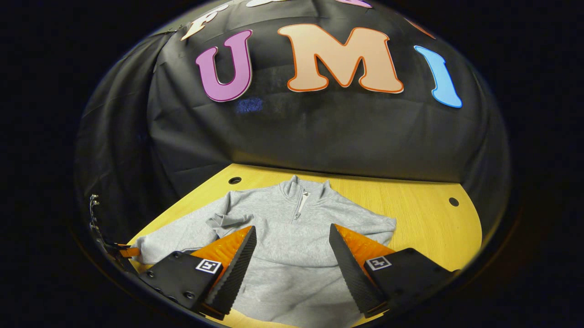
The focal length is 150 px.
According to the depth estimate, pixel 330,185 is 48.3 centimeters from the camera.
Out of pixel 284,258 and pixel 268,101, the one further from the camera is pixel 268,101.
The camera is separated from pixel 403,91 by 30.8 centimeters.
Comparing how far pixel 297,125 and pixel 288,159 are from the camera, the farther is pixel 288,159.
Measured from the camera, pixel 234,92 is 45.0 centimeters away.
